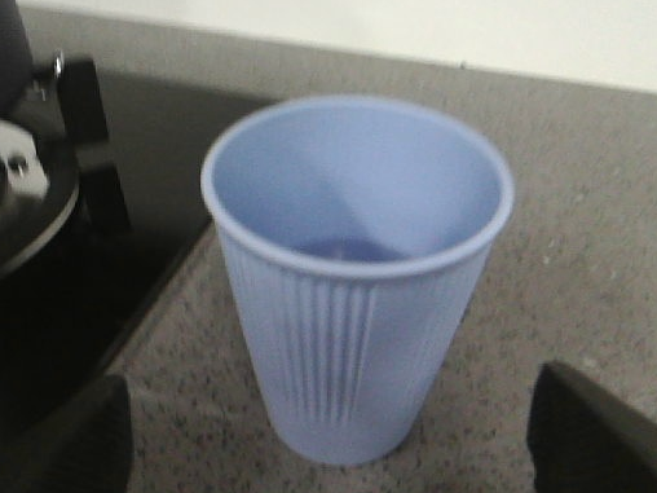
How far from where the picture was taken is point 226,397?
238 mm

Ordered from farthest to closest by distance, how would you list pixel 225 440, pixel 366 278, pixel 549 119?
1. pixel 549 119
2. pixel 225 440
3. pixel 366 278

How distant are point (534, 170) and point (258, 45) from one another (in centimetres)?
22.9

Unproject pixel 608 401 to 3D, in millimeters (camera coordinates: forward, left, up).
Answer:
(91, -40, -22)

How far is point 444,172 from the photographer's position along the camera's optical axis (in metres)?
0.197

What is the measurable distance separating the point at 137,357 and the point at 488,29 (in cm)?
33.0

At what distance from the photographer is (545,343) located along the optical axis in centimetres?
26.3

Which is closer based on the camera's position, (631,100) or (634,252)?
(634,252)

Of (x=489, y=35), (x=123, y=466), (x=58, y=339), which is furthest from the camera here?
(x=489, y=35)

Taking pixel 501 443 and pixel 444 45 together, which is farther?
pixel 444 45

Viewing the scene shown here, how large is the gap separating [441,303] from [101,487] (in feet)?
0.304

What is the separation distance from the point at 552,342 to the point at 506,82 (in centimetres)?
23.2

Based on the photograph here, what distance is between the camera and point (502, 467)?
8.68 inches

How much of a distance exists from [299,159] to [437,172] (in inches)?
1.76

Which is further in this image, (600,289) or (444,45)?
(444,45)

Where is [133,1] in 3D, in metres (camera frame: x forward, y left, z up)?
(0.499, 0.152, 0.191)

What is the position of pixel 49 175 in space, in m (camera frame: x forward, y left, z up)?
(0.318, 0.138, 0.035)

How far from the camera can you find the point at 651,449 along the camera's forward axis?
0.079m

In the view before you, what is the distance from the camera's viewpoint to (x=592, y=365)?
25.5cm

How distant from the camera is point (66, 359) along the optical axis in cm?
24.5

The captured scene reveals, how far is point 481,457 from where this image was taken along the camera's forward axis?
8.79 inches

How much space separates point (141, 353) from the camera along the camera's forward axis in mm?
252
